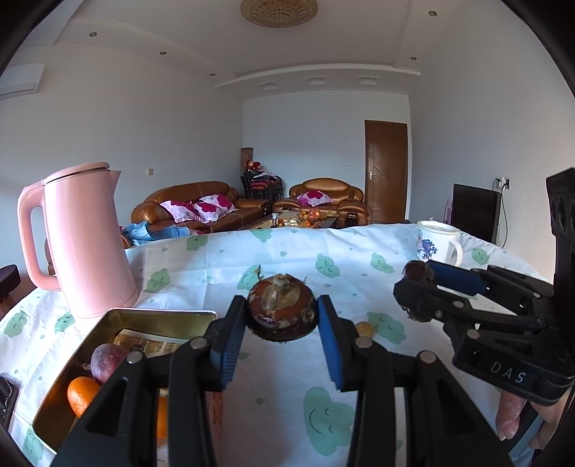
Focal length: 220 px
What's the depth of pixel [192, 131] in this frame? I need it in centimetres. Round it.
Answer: Estimated at 301 centimetres.
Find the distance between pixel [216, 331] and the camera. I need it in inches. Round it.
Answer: Roughly 3 inches from the viewpoint.
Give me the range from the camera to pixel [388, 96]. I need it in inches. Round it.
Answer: Somewhere near 128 inches.
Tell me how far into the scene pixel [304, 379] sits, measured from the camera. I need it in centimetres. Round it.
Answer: It's 18 centimetres away.
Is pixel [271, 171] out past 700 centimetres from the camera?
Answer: no
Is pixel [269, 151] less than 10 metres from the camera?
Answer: yes
